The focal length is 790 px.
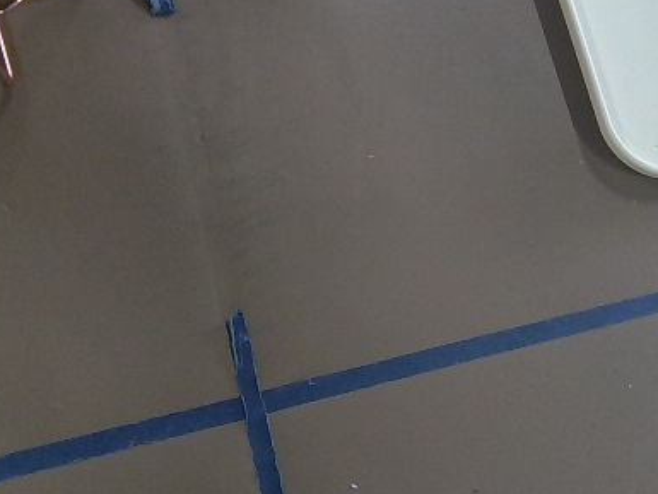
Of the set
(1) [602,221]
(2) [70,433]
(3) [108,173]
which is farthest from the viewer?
(1) [602,221]

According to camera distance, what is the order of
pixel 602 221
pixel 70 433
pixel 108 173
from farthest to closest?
pixel 602 221, pixel 108 173, pixel 70 433

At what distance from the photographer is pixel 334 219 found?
35.7 centimetres

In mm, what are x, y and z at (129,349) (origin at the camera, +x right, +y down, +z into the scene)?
(-82, 43, 335)

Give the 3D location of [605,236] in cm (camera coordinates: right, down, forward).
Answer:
(13.2, -0.5, 37.2)

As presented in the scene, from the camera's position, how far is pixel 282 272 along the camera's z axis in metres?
0.349

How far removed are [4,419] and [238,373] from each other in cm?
9.3

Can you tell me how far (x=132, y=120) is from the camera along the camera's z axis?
354 millimetres

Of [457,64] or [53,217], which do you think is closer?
[53,217]

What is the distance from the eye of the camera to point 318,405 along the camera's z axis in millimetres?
340

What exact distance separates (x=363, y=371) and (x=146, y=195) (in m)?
0.120

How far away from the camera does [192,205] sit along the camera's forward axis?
1.149 feet

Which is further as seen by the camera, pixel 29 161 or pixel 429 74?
pixel 429 74

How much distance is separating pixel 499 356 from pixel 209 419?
0.429 ft

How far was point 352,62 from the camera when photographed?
1.224ft

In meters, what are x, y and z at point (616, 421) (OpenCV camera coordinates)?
(0.132, 0.080, 0.355)

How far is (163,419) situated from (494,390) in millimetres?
144

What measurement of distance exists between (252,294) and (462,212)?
10.3cm

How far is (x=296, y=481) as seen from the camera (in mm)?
332

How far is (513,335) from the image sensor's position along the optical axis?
0.357 metres

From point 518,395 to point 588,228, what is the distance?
0.287 feet

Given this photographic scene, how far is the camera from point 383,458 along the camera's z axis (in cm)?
33.8
